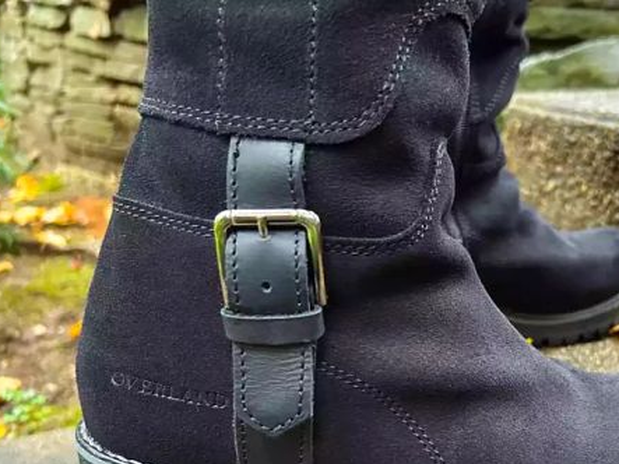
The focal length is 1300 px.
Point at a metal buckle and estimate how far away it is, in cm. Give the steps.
Position in the image: (264, 231)
Opposite edges: (213, 224), (320, 250)
Span in pixels = √((320 − 213)² + (250 − 224)²) = 110 px
Physical span ≈ 4.2 cm
Depth = focal length × physical span ÷ span in pixels = 1300 × 4.2 ÷ 110 = 49.6 cm
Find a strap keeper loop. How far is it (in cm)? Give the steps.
Position in the image: (274, 327)
Opposite edges: (224, 329), (323, 327)
Span in pixels = √((323 − 224)² + (329 − 327)²) = 99 px
Physical span ≈ 3.9 cm
Depth = focal length × physical span ÷ span in pixels = 1300 × 3.9 ÷ 99 = 51.2 cm
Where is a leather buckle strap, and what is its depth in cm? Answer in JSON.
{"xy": [273, 310], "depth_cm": 50.5}
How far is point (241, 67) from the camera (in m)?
0.492
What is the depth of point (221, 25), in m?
0.490
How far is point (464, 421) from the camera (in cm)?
54.3
